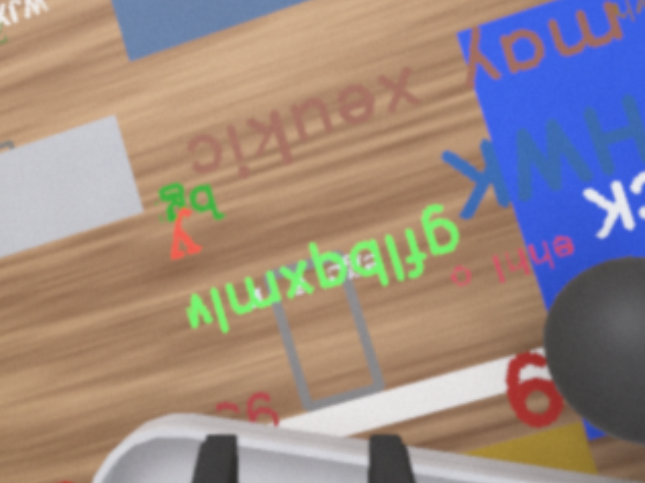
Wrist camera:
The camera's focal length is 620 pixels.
Q1. How far would I have to move to get from the spot at pixel column 17, row 98 to the spot at pixel column 9, row 312 in a straight line?
[A] 12.9cm [B] 6.3cm
A1. B

Q2. i need the depth for the spot at pixel column 17, row 98
[A] 17.8cm [B] 10.3cm
A2. A

Q3. Could you estimate how far the spot at pixel column 9, row 312 is from the camera?
[A] 18.2cm [B] 29.3cm
A3. A

Q4. the depth at the spot at pixel column 247, row 86?
[A] 17.4cm [B] 27.4cm [C] 11.1cm
A4. A

Q5. What distance is the spot at pixel column 268, row 192 from the camera at?
[A] 8.6cm [B] 17.5cm
A5. B

Q6. how far away is the spot at pixel column 247, row 86 from the spot at pixel column 27, row 447
[A] 7.6cm [B] 4.7cm [C] 20.1cm [D] 12.3cm
A6. D

Q7. how far away is the spot at pixel column 27, row 447 from the camera in this shot
[A] 29.2cm [B] 18.3cm
A7. B

Q8. What's the depth to the spot at pixel column 194, row 17?
[A] 9.6cm [B] 17.4cm
A8. B

